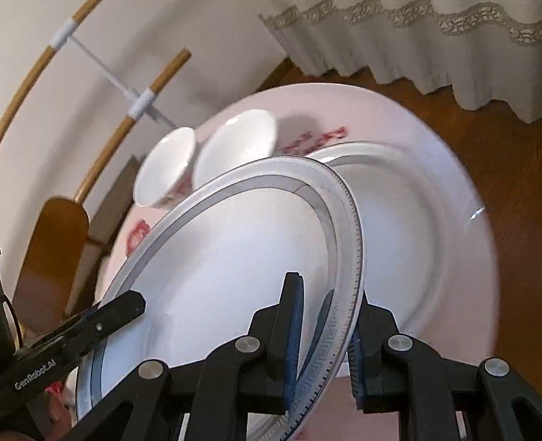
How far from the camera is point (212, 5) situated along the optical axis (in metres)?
1.397

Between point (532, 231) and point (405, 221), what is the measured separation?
0.775 meters

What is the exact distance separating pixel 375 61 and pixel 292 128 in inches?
38.95

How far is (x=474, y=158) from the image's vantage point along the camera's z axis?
0.881m

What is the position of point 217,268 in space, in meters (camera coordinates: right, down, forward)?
(-0.035, 0.031, 0.203)

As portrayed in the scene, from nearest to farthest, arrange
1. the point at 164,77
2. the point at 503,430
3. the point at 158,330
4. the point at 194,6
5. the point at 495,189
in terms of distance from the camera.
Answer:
the point at 503,430, the point at 158,330, the point at 495,189, the point at 164,77, the point at 194,6

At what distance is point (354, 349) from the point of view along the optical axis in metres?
0.087

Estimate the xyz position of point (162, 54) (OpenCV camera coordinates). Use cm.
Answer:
(-57.7, -81.7, 139.4)

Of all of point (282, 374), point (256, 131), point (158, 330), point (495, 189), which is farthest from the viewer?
point (495, 189)

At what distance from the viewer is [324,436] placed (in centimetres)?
21.7

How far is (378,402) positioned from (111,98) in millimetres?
1627

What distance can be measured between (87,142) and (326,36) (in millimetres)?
1228

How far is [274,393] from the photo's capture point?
0.068 m

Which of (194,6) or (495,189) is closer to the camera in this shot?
(495,189)

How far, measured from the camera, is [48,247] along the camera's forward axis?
86.0 centimetres

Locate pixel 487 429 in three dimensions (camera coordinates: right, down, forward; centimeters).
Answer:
(4.6, 4.9, 4.8)

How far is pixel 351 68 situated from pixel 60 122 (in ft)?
4.667

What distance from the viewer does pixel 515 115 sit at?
82.3cm

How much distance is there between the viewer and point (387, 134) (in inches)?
12.11

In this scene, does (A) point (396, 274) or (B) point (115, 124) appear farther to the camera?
(B) point (115, 124)

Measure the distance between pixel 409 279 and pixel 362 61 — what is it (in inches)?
53.93

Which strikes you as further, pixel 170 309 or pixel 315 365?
pixel 170 309

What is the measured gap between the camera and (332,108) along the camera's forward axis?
0.372m
